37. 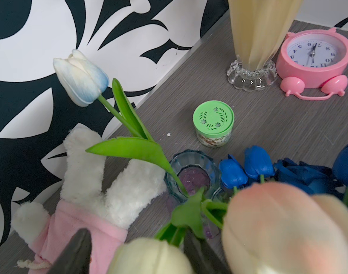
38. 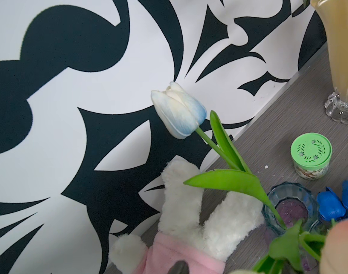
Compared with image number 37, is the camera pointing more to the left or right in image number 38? Left
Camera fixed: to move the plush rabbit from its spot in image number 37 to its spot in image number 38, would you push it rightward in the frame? Yes
